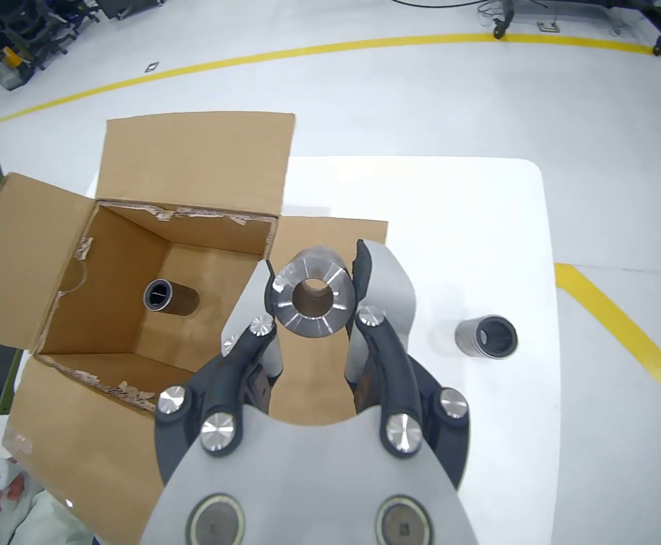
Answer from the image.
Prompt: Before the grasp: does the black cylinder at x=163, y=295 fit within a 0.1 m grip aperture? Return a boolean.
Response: True

